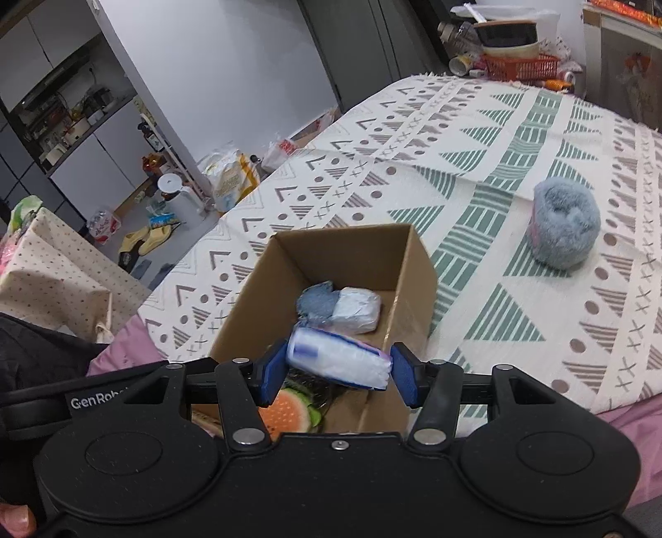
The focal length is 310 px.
Camera-to-pixel (92, 197) range in feet?
5.8
Range to pixel (140, 222) in feet?
5.7
Please tell me the depth of pixel (117, 246) as seen from the camera. [feet]
5.5
Which is farther from the spot the photo was taken from, pixel (264, 232) or pixel (604, 311)?
pixel (264, 232)
